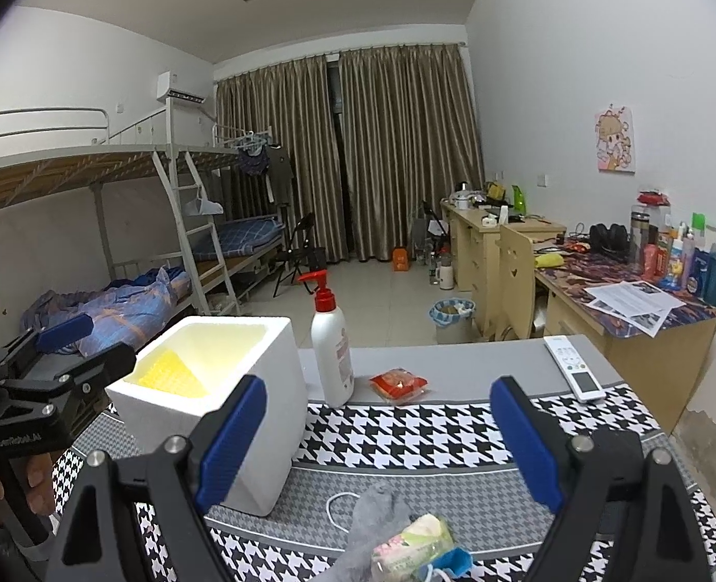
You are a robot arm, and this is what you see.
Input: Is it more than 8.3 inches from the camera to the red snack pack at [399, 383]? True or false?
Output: true
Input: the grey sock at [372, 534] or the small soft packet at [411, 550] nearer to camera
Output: small soft packet
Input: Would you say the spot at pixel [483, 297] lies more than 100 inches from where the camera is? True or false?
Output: false
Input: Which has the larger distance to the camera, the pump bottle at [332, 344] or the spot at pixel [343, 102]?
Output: spot at pixel [343, 102]
